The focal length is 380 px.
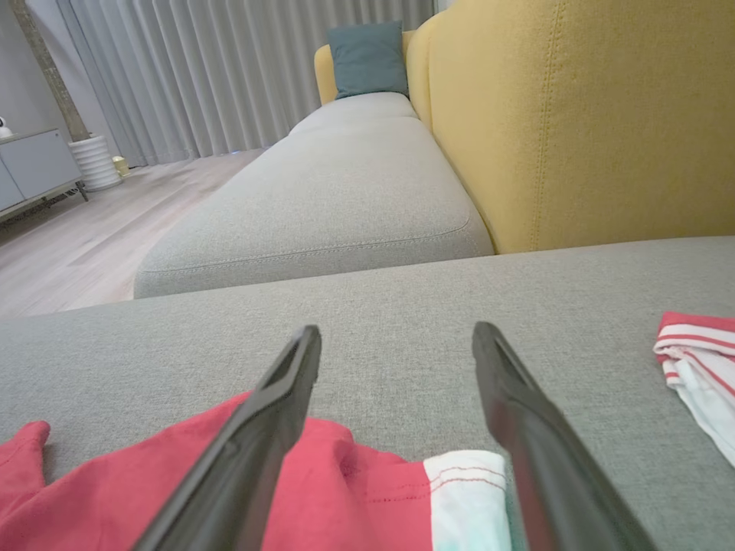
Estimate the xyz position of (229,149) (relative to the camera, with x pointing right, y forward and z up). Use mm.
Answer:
(-1274, 3672, 1160)

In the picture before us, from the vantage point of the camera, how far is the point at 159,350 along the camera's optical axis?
29.5 cm

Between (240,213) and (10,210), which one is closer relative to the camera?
(240,213)

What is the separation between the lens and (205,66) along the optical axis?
336.0cm

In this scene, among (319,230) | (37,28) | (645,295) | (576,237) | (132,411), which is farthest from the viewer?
(37,28)

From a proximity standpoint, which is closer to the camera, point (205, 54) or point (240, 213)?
point (240, 213)

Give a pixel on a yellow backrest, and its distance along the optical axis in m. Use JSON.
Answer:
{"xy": [612, 114], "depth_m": 0.389}

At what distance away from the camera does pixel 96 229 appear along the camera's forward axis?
2.126 metres

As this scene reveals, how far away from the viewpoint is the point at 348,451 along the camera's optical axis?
174mm

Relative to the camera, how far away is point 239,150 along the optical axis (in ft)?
12.057

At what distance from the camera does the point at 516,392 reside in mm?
77

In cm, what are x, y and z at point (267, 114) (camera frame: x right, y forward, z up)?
(-88.2, 352.7, 142.6)

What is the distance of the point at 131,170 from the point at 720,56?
432.2 cm

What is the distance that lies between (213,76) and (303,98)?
2.498 ft

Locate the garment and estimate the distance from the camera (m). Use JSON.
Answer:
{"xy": [353, 490], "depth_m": 0.158}

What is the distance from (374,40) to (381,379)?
2655 mm

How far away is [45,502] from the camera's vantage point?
156 millimetres

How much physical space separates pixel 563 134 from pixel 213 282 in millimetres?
490

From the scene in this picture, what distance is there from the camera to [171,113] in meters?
3.542
